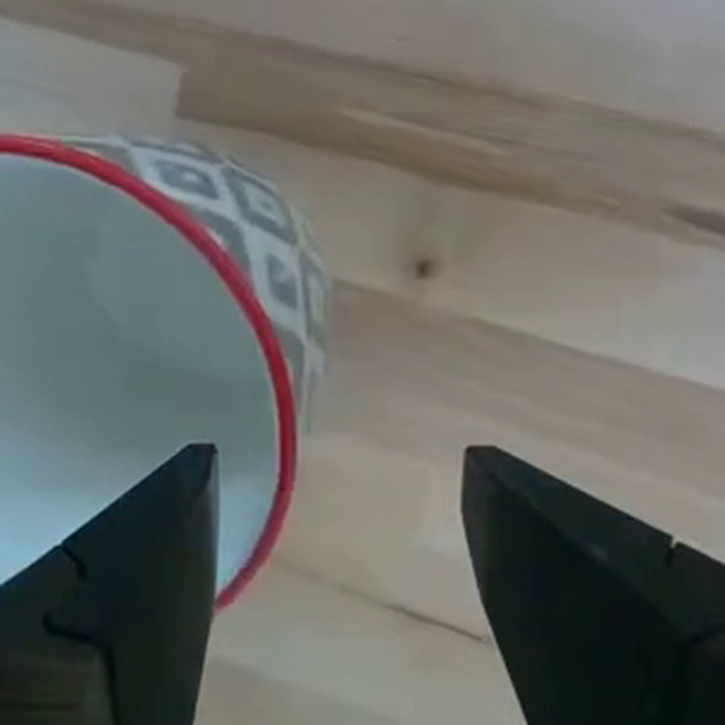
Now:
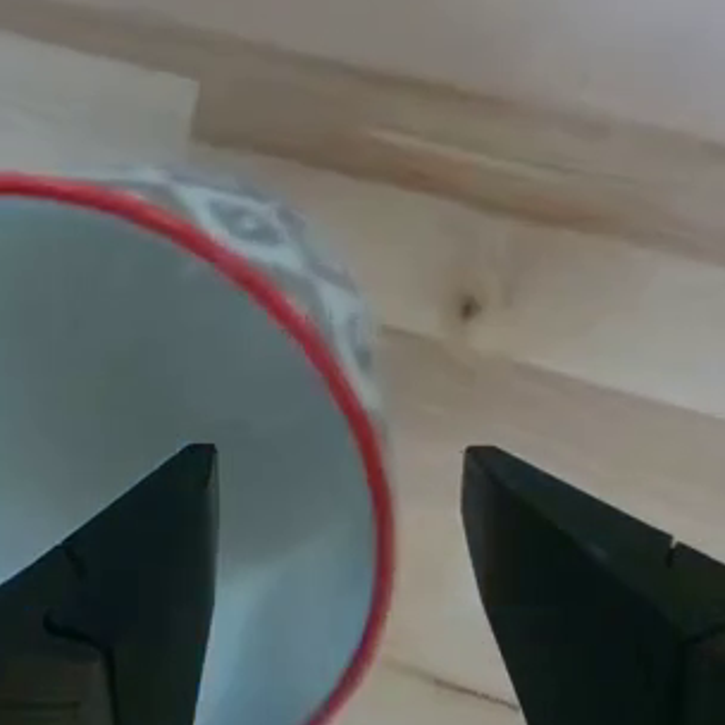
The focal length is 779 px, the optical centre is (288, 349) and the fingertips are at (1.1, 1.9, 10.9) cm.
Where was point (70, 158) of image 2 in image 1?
[62, 127]
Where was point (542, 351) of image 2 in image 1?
[493, 309]
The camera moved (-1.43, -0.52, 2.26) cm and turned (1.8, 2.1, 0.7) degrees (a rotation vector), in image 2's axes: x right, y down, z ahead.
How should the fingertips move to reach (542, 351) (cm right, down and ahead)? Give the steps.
Same point in image 1: (493, 309)
Lens distortion: small
Corrected for the turn = (493, 309) rotated by (-1.8, -2.1, -0.7) degrees = (462, 331)
Disparity in x = 462 - 542 = -80 px
Pixels from centre = 462 - 288 = 174 px
Depth = (focal length * move right - pixels from centre * move ahead) / disparity = (779 * (-1.43) - 174 * 2.26) / (-80) = (-1113.97 - 393.24) / (-80) = -1507.21 / (-80) = 18.8 cm
Right of the camera = (x - centre x) * depth / focal length = (542 - 288) * 18.8 / 779 = 6.1 cm
Down from the camera = (y - centre y) * depth / focal length = (351 - 349) * 18.8 / 779 = 0.0 cm
Offset = (right, down, depth) - fingertips = (6.1, 0.0, 18.8) - (1.1, 1.9, 10.9) = (5.0, -1.9, 7.9) cm
Between the fingers? no
